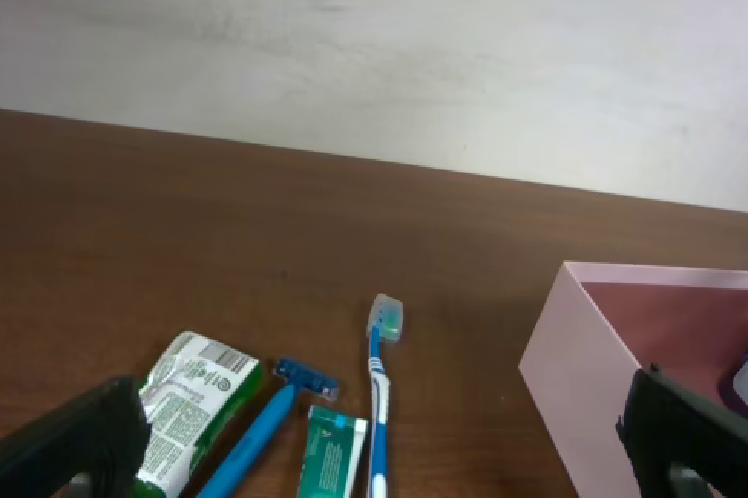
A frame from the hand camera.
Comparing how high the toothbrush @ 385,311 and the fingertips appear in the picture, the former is higher.
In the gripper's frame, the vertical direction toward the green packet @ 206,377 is down.
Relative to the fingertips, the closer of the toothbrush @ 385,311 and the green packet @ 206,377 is the green packet.
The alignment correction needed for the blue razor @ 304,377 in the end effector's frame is 5.1 cm left and 14.3 cm down.
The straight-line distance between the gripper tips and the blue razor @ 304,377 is 21.9 cm.
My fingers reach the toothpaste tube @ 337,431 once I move 2.8 cm left, 14.9 cm down and 12.3 cm forward.
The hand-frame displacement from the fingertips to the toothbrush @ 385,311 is 0.3 cm left, 14.4 cm down and 22.4 cm forward.
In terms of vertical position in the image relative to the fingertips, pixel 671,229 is further up.
